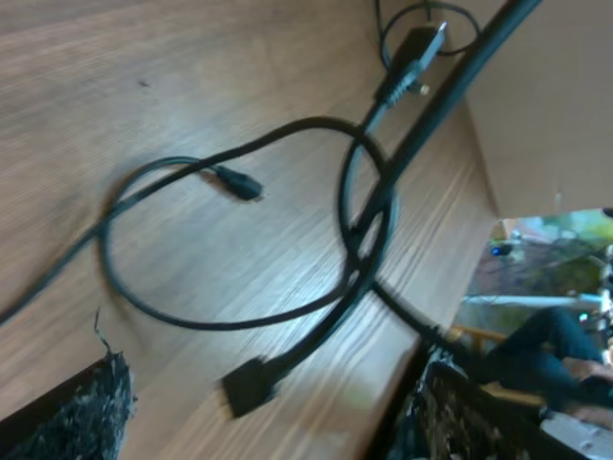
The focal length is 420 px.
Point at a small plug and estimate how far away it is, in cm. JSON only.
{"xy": [243, 185], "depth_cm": 35.3}
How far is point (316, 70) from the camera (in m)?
0.450
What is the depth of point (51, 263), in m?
0.252
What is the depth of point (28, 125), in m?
0.248
